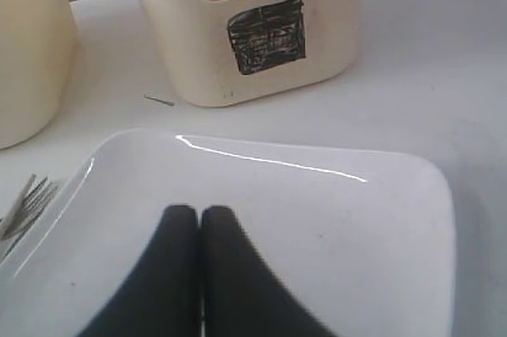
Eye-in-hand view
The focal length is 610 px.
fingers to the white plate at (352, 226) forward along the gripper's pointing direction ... 155 mm
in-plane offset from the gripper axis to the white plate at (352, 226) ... right 80 mm and down 97 mm
